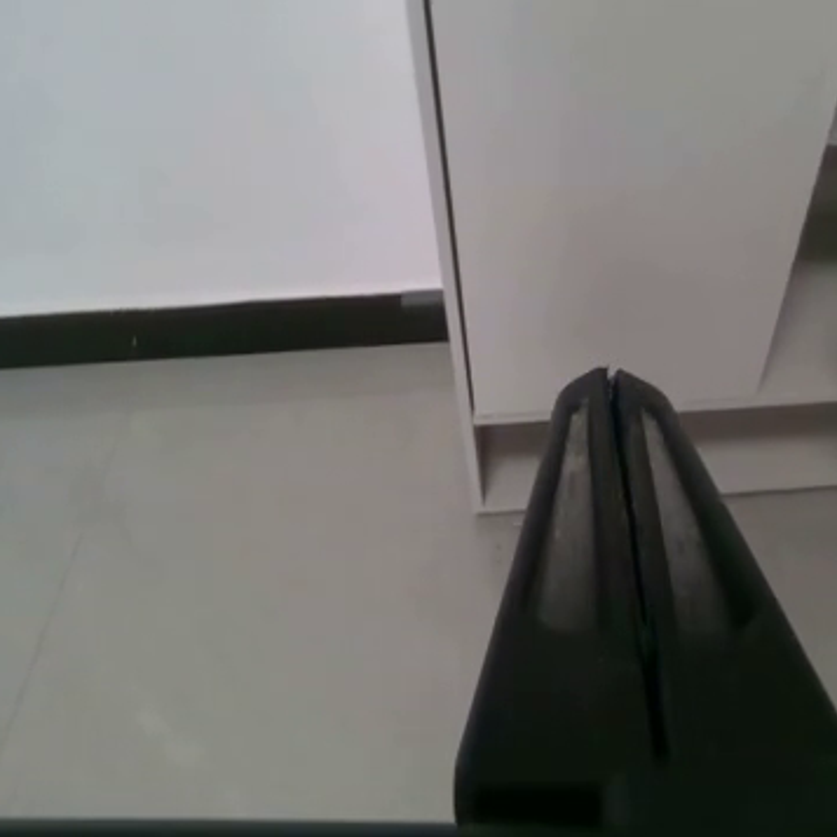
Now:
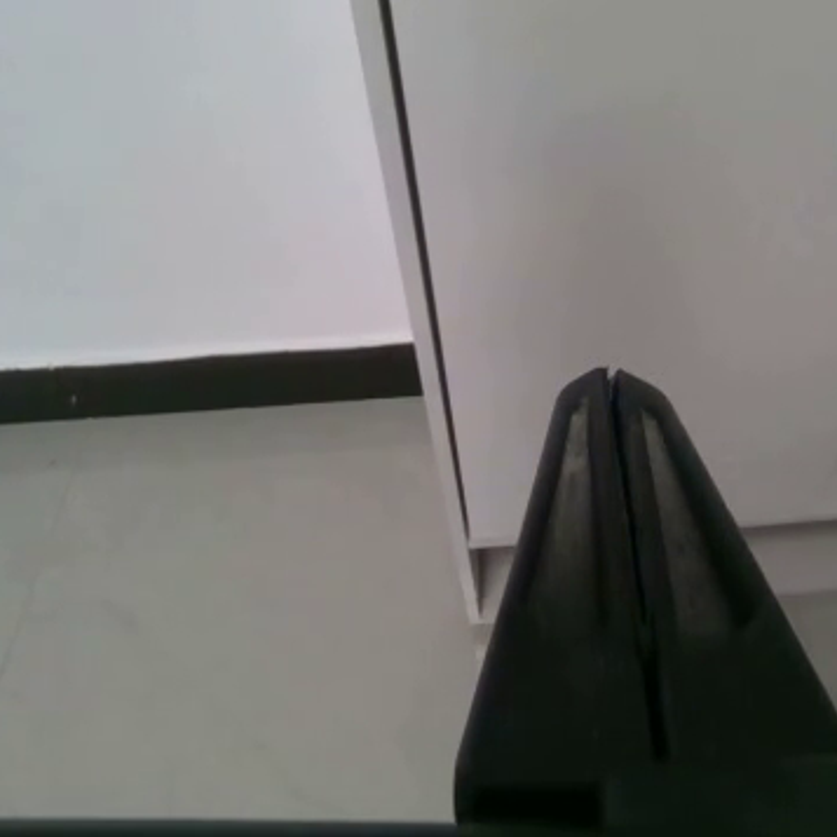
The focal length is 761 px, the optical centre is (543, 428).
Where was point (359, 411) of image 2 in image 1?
[379, 351]
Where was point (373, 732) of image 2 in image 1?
[397, 594]
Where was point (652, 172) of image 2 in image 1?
[609, 78]
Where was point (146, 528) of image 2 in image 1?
[198, 444]
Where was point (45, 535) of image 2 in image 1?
[112, 451]
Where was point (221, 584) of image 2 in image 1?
[264, 486]
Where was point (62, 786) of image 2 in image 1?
[136, 638]
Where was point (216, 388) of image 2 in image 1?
[257, 330]
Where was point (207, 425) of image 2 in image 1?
[247, 364]
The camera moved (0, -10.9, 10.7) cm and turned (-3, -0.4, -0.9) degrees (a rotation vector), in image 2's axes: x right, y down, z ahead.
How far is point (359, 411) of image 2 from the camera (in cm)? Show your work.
In image 1: (379, 351)
Lens distortion: small
Corrected for the turn = (379, 351) rotated by (3, 0.4, 0.9) degrees = (385, 308)
Parallax in y = 308 − 411 = -103 px
Pixels from centre = 308 − 428 = -120 px
Depth = (focal length × move down − pixels from centre × move ahead) / parallax = (761 × (-10.9) − (-120) × 10.7) / (-103) = (-8294.9 − (-1284)) / (-103) = -7010.9 / (-103) = 68.1 cm
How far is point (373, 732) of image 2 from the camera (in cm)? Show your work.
In image 1: (397, 594)
Lens distortion: small
Corrected for the turn = (397, 594) rotated by (3, 0.4, 0.9) degrees = (402, 550)
Parallax in y = 550 − 732 = -182 px
Pixels from centre = 550 − 428 = 122 px
Depth = (focal length × move down − pixels from centre × move ahead) / parallax = (761 × (-10.9) − 122 × 10.7) / (-182) = (-8294.9 − 1305.4) / (-182) = -9600.3 / (-182) = 52.7 cm
